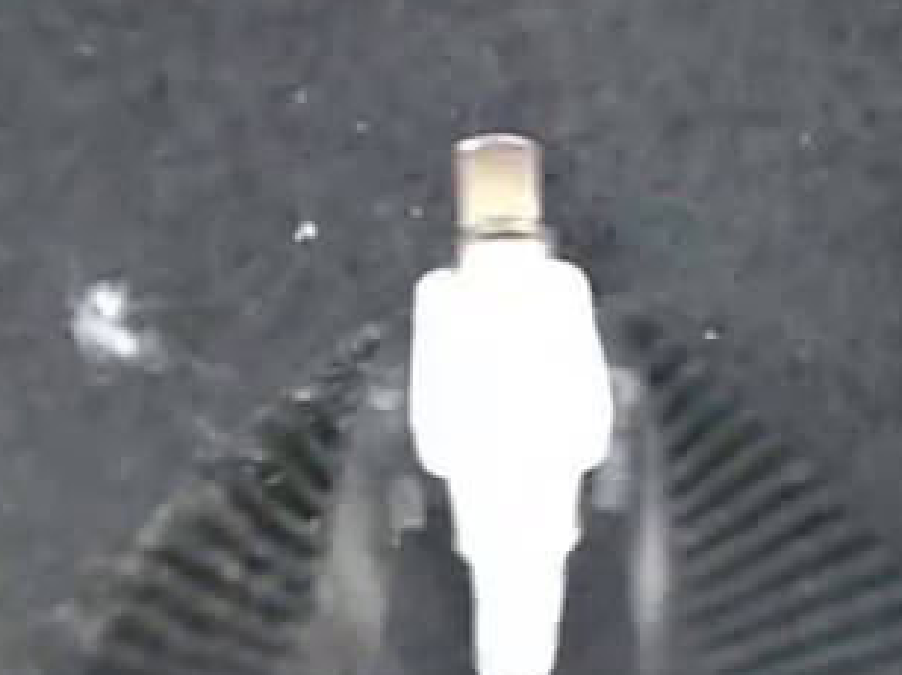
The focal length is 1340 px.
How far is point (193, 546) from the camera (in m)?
0.09
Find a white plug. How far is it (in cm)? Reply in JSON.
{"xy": [508, 434], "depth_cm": 10.9}
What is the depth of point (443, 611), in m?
0.13
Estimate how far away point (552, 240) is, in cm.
11.5
